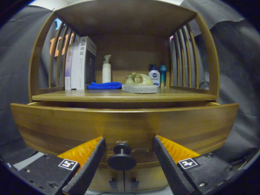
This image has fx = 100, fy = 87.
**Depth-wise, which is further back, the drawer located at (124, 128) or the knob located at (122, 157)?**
the drawer

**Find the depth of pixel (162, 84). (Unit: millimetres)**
roughly 554 mm

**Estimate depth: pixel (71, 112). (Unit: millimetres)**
roughly 131 mm

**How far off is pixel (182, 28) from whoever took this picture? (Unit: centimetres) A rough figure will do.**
roughly 33 cm

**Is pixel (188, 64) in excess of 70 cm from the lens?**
no

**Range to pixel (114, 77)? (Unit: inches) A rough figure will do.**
roughly 21 in

